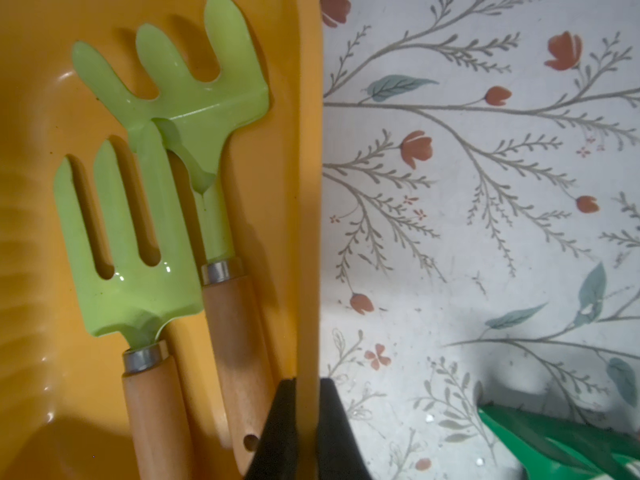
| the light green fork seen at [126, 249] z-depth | 12.1 centimeters. |
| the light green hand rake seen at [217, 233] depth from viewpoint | 11.6 centimeters. |
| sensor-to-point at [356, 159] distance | 13.3 centimeters. |
